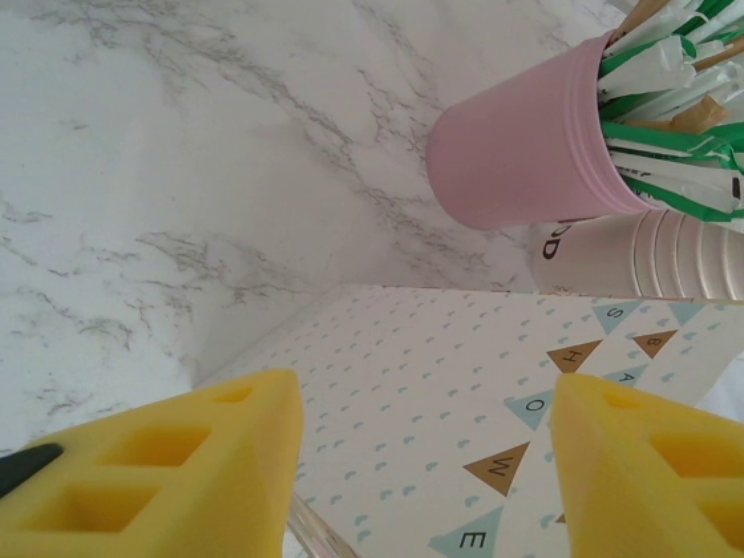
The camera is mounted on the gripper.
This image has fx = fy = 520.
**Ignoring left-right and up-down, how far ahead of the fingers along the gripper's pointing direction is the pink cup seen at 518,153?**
23.8 centimeters

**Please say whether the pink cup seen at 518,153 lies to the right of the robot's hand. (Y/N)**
Y

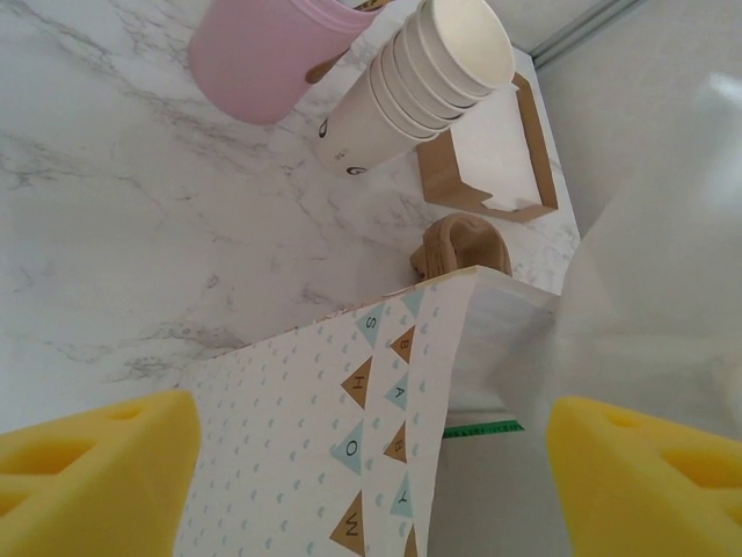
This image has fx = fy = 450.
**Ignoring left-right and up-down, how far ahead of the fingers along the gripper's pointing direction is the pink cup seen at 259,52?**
31.6 centimeters

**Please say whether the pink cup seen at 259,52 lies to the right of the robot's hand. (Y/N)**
N

